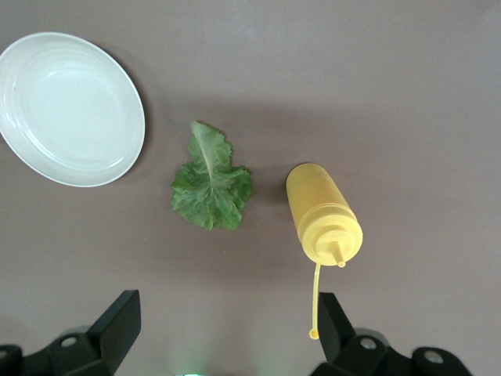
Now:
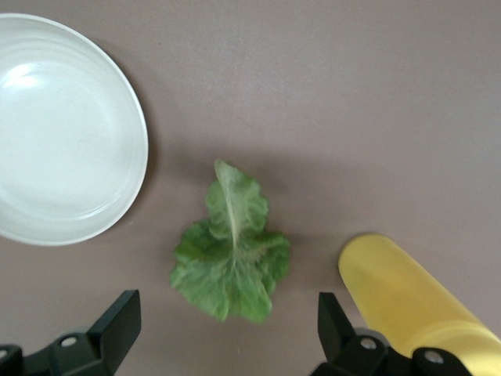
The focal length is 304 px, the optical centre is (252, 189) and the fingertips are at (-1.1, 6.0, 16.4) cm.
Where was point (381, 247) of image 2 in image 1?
[309, 171]
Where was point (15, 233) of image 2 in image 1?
[64, 181]
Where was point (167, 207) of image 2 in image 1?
[163, 156]
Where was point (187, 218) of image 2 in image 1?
[178, 162]
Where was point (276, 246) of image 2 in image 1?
[239, 176]
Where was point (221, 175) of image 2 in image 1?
[194, 130]
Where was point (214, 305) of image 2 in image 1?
[203, 220]
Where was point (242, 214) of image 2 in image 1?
[212, 156]
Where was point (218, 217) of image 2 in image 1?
[198, 159]
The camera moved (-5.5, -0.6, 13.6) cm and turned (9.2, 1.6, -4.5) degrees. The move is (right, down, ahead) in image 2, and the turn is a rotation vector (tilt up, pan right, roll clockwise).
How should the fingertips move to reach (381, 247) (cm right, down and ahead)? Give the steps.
In image 1: (309, 171)
Lens distortion: small
Without the rotation = (309, 171) rotated by (-9.2, -1.6, 4.5) degrees = (300, 224)
Parallax in x = 300 - 381 = -81 px
Pixels from centre = 300 - 252 = 48 px
Depth = (focal length · move right - pixels from centre · move ahead) / parallax = (304 · (-5.5) - 48 · 13.6) / (-81) = (-1672 - 652.8) / (-81) = -2324.8 / (-81) = 28.7 cm
Right of the camera ≈ 12.2 cm
Down from the camera ≈ 5.6 cm
Offset = (right, down, depth) - fingertips = (12.2, 5.6, 28.7) - (-1.1, 6.0, 16.4) = (13.3, -0.4, 12.3) cm
Would the fingertips close on that exact spot? no
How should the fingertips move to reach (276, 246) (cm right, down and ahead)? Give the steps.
In image 1: (239, 176)
Lens distortion: small
Without the rotation = (239, 176) rotated by (-9.2, -1.6, 4.5) degrees = (230, 224)
Parallax in x = 230 - 276 = -46 px
Pixels from centre = 230 - 252 = -22 px
Depth = (focal length · move right - pixels from centre · move ahead) / parallax = (304 · (-5.5) - (-22) · 13.6) / (-46) = (-1672 - (-299.2)) / (-46) = -1372.8 / (-46) = 29.8 cm
Right of the camera = (x - centre x) · depth / focal length = (276 - 252) · 29.8 / 304 = 2.4 cm
Down from the camera = (y - centre y) · depth / focal length = (246 - 189) · 29.8 / 304 = 5.6 cm
Offset = (right, down, depth) - fingertips = (2.4, 5.6, 29.8) - (-1.1, 6.0, 16.4) = (3.5, -0.4, 13.4) cm
Would the fingertips close on that exact spot? no
